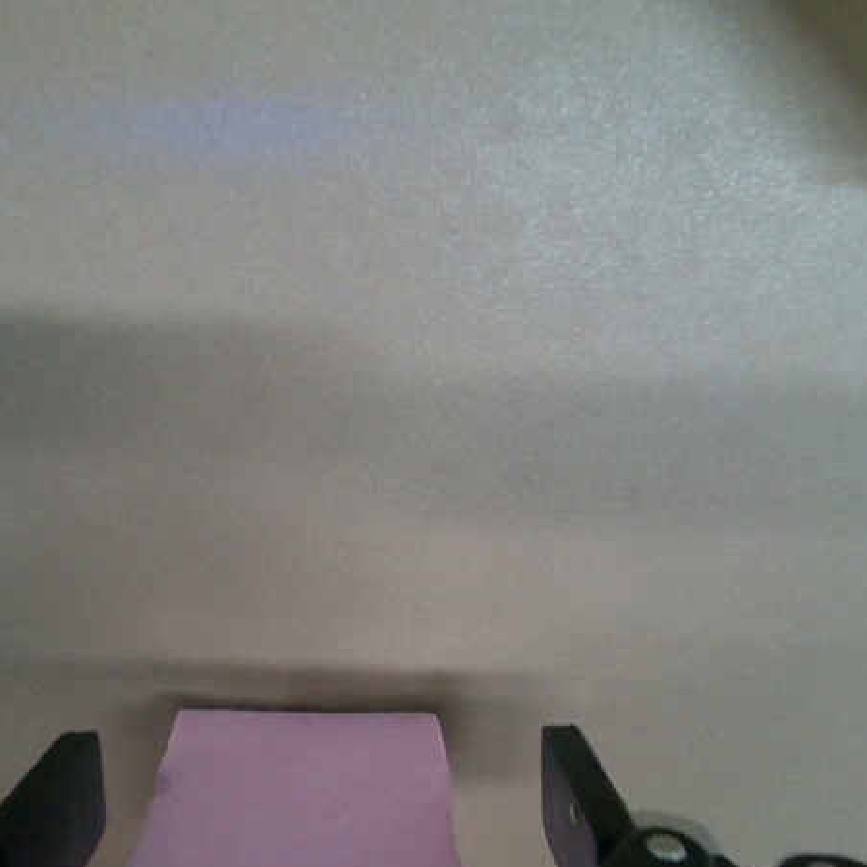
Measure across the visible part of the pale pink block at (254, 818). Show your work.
Physical size: about 5.5 cm
Endpoints: (147, 818), (450, 818)
Size in the image = 450 - 147 = 303 px
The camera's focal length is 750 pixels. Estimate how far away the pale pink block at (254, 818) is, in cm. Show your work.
Distance = focal length * physical size / size in the image = 750 * 5.5 / 303 = 13.6 cm
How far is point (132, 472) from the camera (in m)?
0.153
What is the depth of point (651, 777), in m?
0.177
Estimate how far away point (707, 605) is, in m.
0.167
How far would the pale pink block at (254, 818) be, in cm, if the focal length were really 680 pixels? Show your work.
Distance = focal length * physical size / size in the image = 680 * 5.5 / 303 = 12.3 cm
